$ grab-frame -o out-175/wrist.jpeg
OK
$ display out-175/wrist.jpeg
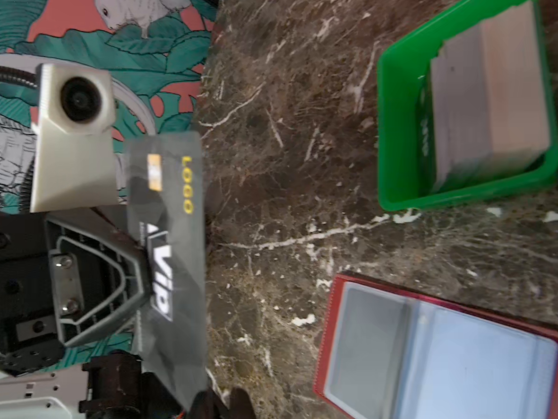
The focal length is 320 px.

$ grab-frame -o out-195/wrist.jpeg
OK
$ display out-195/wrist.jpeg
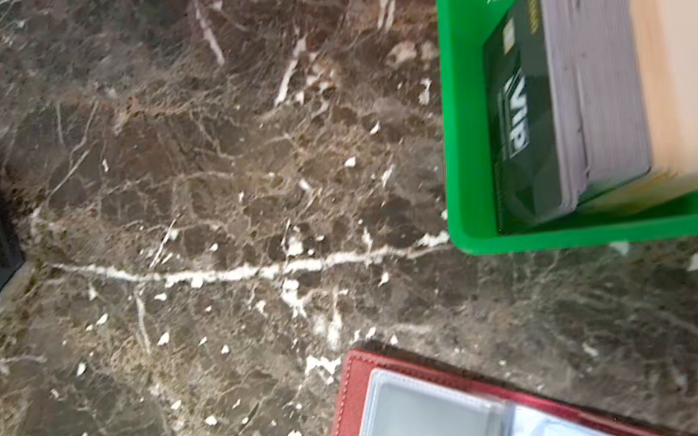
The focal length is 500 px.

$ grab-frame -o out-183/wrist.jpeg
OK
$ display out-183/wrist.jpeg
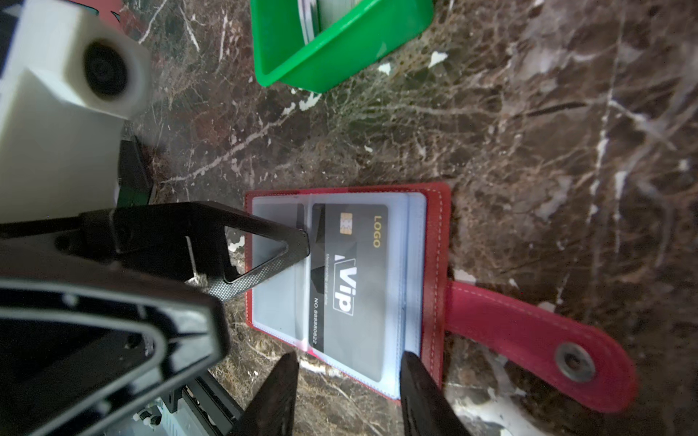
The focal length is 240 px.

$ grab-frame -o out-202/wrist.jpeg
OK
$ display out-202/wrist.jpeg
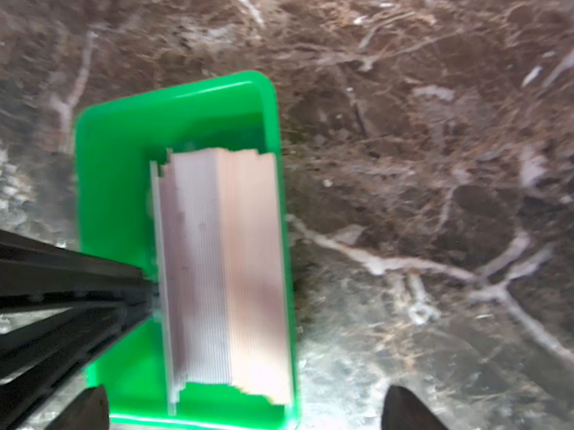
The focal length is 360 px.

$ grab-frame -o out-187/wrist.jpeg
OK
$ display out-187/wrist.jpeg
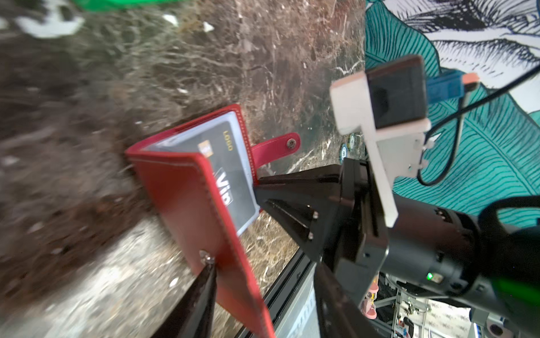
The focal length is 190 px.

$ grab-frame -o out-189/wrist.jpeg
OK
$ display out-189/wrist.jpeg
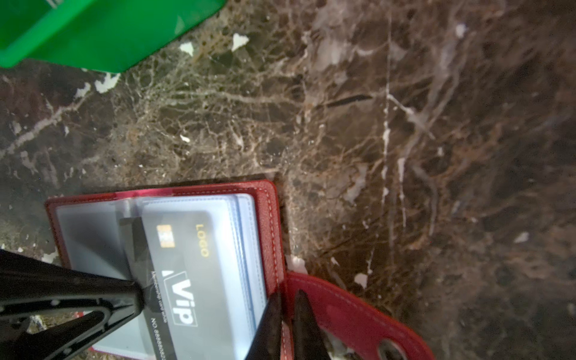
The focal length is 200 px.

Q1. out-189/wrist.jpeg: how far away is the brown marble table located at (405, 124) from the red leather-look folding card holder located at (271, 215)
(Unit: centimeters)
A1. From the red leather-look folding card holder located at (271, 215) to the brown marble table located at (405, 124) it is 6.3 cm.

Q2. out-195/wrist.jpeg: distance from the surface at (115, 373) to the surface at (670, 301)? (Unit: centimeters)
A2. A straight line from the surface at (115, 373) to the surface at (670, 301) would be 29.9 cm long.

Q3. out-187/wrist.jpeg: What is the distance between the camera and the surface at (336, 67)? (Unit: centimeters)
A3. In camera coordinates, the surface at (336, 67) has a depth of 33.6 cm.

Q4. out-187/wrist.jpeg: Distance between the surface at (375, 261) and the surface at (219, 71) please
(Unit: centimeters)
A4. The actual distance between the surface at (375, 261) and the surface at (219, 71) is close to 16.2 cm.

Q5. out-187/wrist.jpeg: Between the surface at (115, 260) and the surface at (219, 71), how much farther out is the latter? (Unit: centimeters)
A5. Depth-wise, the surface at (219, 71) exceeds the surface at (115, 260) by 4.3 cm.

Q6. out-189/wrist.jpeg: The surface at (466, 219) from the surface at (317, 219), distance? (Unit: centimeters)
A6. The distance of the surface at (466, 219) from the surface at (317, 219) is about 5.5 cm.

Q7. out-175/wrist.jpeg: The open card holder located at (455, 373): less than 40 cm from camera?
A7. Yes.

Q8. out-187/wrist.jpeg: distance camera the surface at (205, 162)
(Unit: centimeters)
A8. Relative to the camera, the surface at (205, 162) sits at a depth of 7.3 cm.

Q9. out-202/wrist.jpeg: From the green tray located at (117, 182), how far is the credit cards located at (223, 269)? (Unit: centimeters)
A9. The green tray located at (117, 182) and the credit cards located at (223, 269) are 7.7 cm apart.

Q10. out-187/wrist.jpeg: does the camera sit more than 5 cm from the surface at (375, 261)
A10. Yes.

